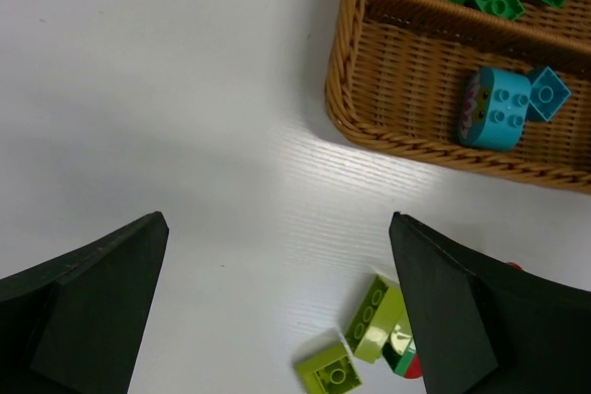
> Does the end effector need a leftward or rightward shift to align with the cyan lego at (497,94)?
right
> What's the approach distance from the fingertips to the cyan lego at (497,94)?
around 15.0 cm
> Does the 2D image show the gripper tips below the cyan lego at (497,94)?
yes
